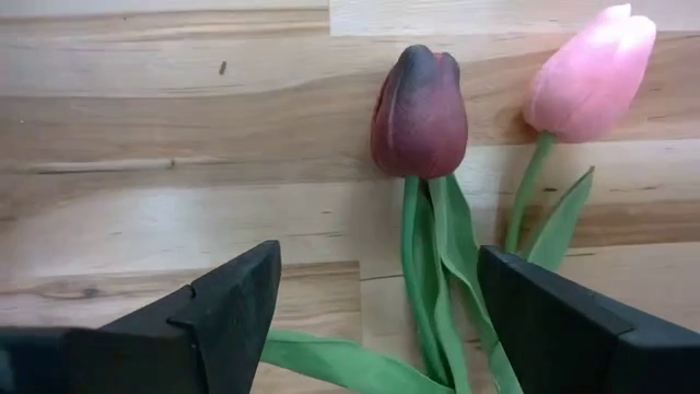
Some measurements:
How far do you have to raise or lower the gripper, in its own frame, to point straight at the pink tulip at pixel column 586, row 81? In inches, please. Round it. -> The TCP, moving up or down in the tool frame to center on the pink tulip at pixel column 586, row 81, needs to go 2 in up.
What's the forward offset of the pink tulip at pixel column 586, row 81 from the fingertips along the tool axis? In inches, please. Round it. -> The forward distance from the fingertips along the tool axis to the pink tulip at pixel column 586, row 81 is 1 in.
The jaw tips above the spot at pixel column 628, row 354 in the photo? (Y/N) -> Y.
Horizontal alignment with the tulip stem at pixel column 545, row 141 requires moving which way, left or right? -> To reach the tulip stem at pixel column 545, row 141, the hand has to go right.
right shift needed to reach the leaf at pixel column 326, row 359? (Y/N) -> N.
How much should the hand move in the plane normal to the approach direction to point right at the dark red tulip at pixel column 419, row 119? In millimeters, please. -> To line the gripper up with the dark red tulip at pixel column 419, row 119 in its own frame, it should move 11 mm right and 41 mm up.
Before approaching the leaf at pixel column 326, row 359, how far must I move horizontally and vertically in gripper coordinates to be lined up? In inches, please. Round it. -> Aligning the claw with the leaf at pixel column 326, row 359 in the gripper's own frame takes 1 in left and 2 in down.
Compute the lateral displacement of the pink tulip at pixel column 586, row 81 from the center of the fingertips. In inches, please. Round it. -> Measured sideways from the fingers, the position of the pink tulip at pixel column 586, row 81 is 3 in right.
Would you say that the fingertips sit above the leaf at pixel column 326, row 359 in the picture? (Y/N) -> Y.
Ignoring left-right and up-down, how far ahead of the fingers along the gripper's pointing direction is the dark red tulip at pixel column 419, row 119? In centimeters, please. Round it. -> Measured along the approach axis, the fingertips are short of the dark red tulip at pixel column 419, row 119 by 2 cm.
